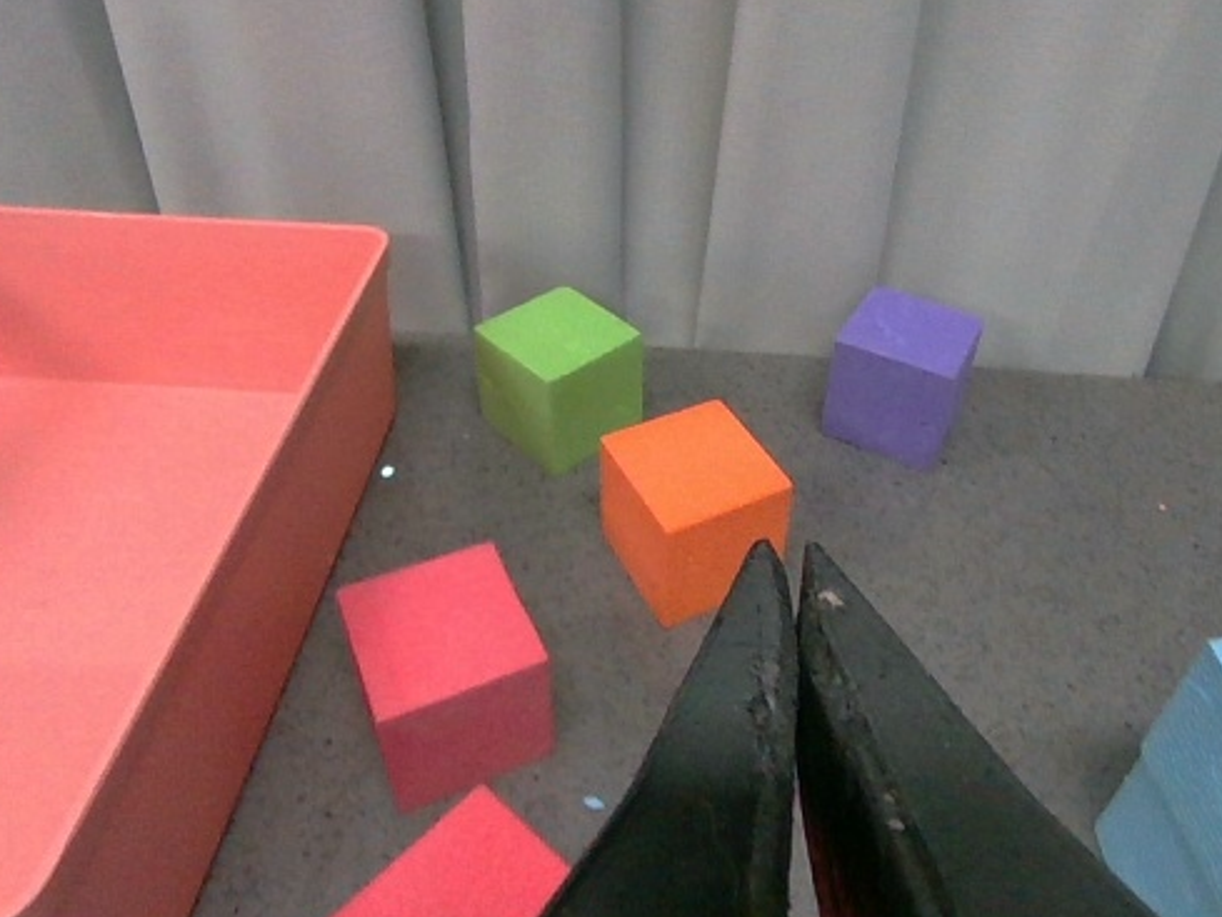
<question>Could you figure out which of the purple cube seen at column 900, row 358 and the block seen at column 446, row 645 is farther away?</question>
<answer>the purple cube</answer>
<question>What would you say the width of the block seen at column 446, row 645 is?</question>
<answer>0.059 metres</answer>
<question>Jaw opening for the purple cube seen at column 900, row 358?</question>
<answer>0.065 metres</answer>
